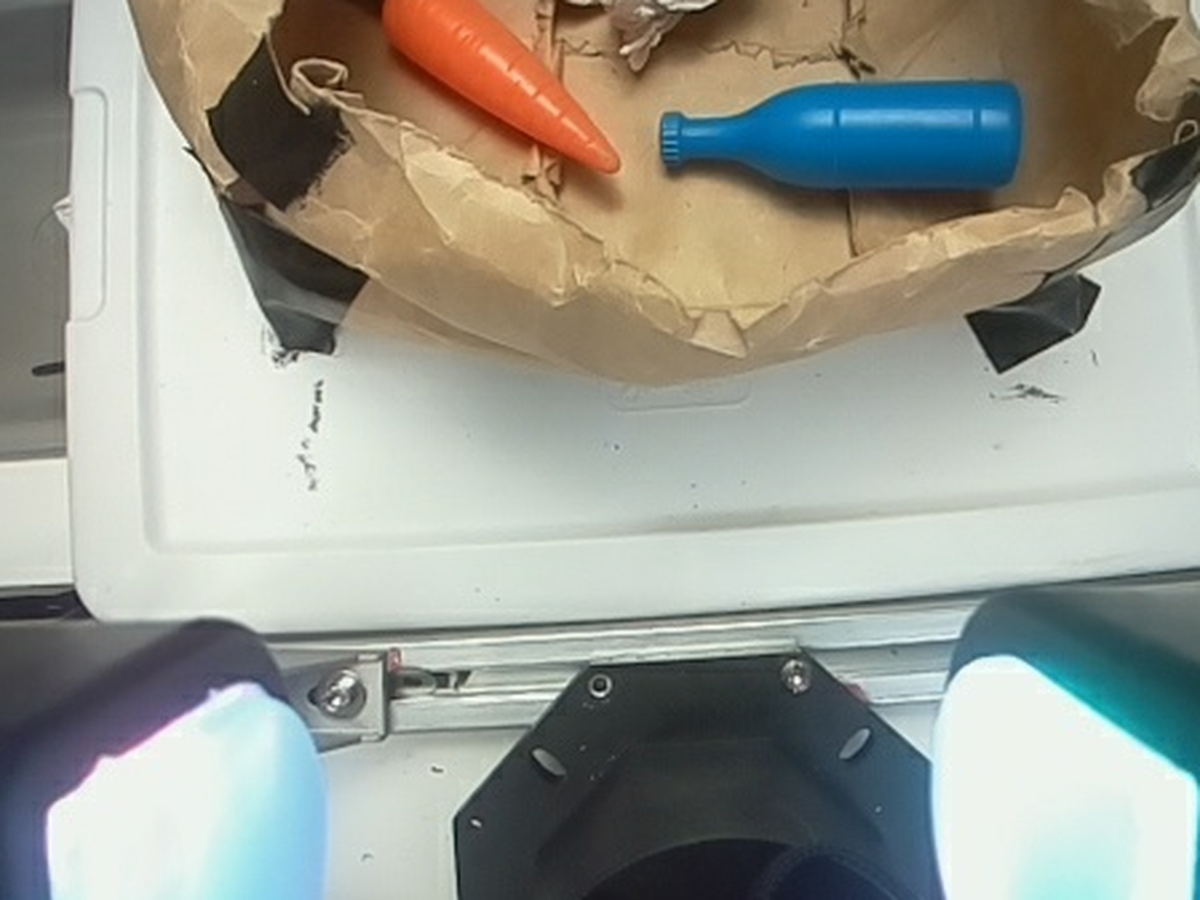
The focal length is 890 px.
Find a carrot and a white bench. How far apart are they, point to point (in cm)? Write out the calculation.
Carrot: at (490, 68), depth ≈ 27.3 cm
White bench: at (658, 490), depth ≈ 28.6 cm
Offset across the image ≈ 14.3 cm
Depth offset = 28.6 - 27.3 = 1.3 cm
Distance = √(offset across the image² + depth offset²) = √(14.3² + 1.3²) = 14.4 cm
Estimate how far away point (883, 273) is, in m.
0.164
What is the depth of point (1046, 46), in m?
0.287
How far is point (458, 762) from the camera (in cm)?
28.4
